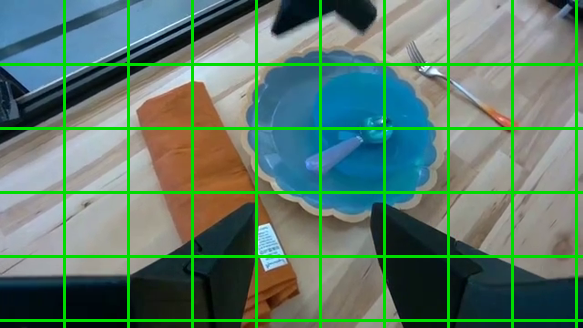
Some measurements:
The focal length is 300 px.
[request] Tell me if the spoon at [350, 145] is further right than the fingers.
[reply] Yes.
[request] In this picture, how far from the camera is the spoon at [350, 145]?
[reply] Close to 33.0 cm.
